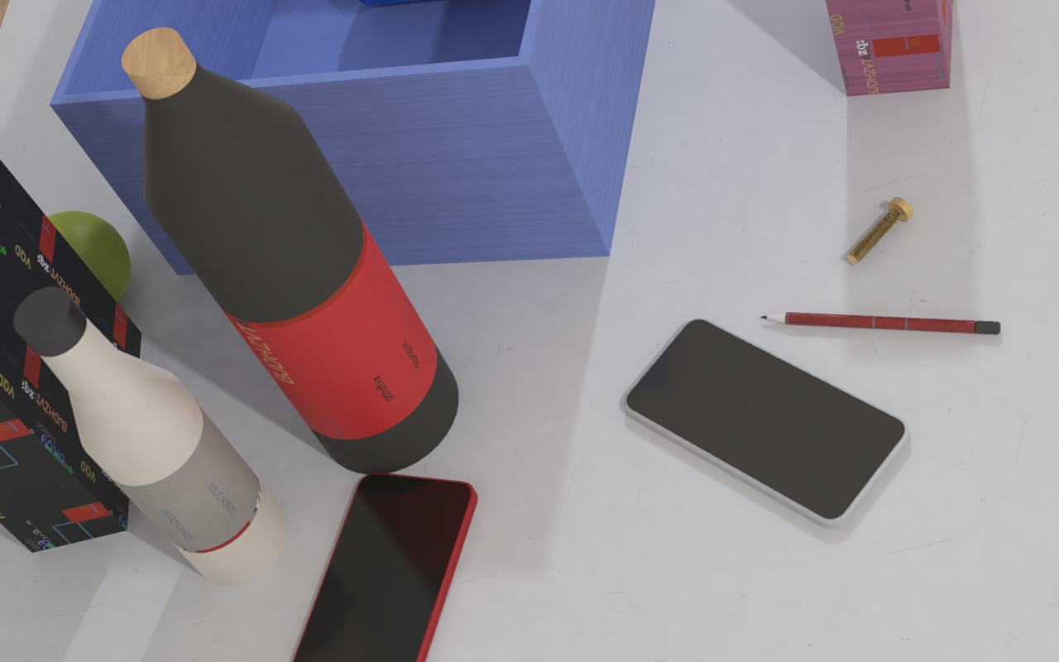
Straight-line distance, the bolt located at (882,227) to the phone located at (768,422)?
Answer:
Somewhere around 14.0 centimetres.
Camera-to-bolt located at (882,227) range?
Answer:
About 100.4 centimetres from the camera.
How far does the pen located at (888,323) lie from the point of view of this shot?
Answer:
About 97.0 centimetres.
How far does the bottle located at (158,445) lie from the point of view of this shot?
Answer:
About 90.0 centimetres from the camera.
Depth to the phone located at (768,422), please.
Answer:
The phone located at (768,422) sits about 95.4 centimetres away.
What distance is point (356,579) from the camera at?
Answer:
Estimated at 97.5 centimetres.
